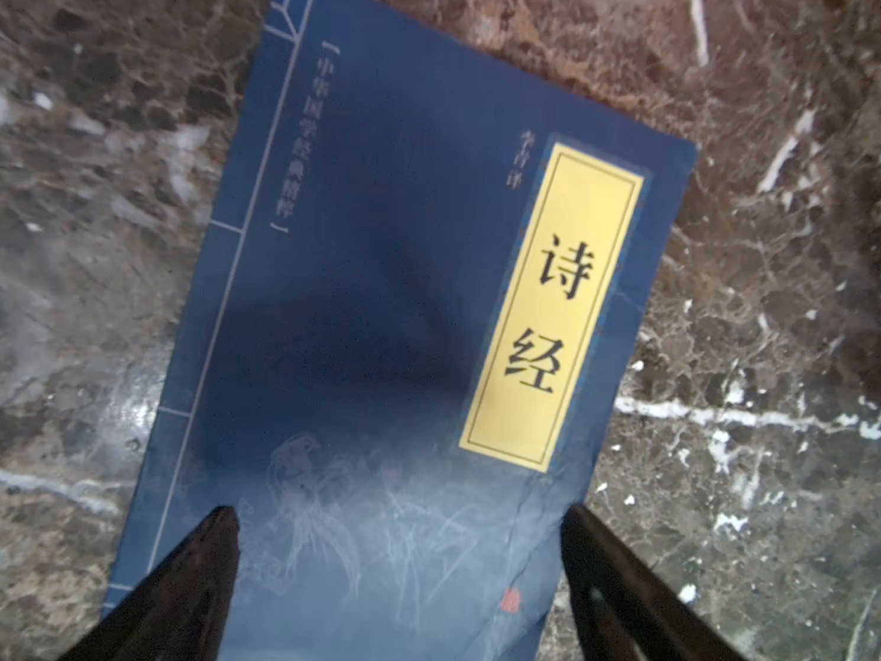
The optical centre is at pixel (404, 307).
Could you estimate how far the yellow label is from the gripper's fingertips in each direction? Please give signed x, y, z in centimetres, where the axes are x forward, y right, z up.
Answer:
[2.8, 6.1, 8.1]
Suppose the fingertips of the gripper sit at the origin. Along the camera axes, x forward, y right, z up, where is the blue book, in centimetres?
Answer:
[2.2, 1.5, 7.5]
